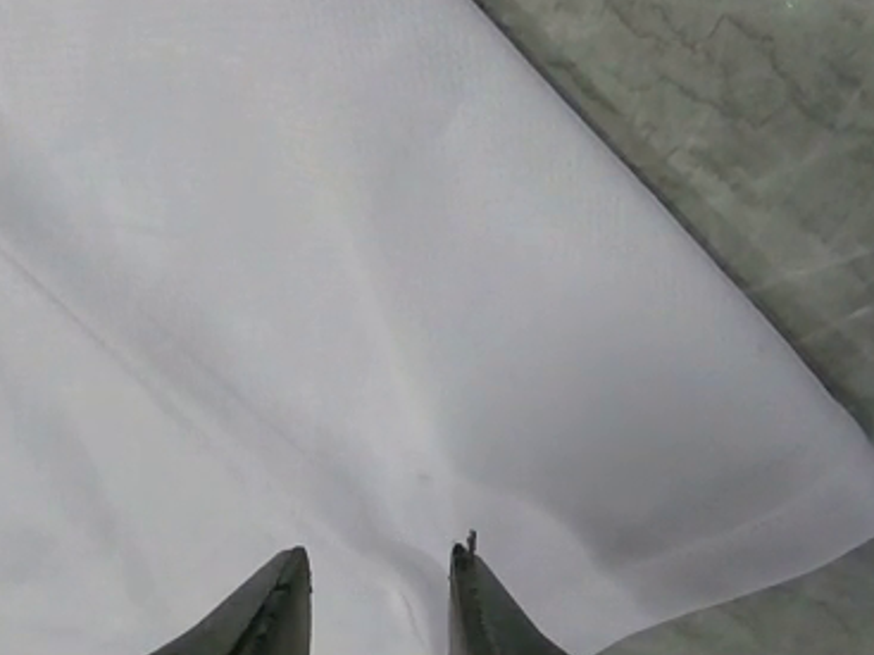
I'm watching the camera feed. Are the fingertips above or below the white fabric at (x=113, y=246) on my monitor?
below
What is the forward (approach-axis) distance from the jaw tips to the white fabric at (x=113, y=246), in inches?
2.6
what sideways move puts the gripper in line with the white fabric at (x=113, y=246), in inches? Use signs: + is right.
-2.1
